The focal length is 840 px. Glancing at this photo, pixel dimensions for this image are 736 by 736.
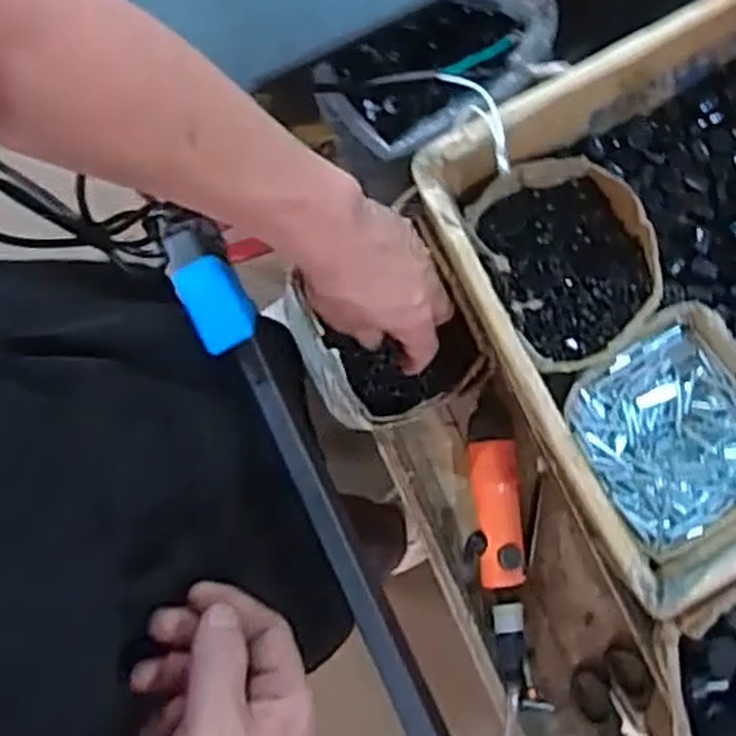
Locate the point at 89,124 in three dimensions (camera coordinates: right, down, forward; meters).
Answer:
(-0.122, -0.112, 0.396)

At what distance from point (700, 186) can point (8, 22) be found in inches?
21.92

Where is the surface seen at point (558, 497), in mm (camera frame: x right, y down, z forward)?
(172, 111, 762)

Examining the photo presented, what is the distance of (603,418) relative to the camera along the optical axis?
26.12 inches

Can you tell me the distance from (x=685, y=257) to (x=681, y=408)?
0.425 feet

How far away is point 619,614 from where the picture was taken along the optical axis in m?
0.746

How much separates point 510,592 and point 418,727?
23.2cm

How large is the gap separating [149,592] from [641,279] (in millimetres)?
405

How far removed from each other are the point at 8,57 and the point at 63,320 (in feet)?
0.850

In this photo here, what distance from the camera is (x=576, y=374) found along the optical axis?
64.8 cm

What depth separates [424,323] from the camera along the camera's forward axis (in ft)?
1.933

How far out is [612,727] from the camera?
736 mm

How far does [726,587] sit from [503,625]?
0.700 feet

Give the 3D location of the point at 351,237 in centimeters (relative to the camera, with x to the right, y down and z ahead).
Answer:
(-0.8, -8.0, 51.4)

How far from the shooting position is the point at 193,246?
53.8cm

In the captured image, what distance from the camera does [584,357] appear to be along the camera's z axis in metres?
0.638

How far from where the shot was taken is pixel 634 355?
2.200 feet

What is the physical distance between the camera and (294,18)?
0.543 m
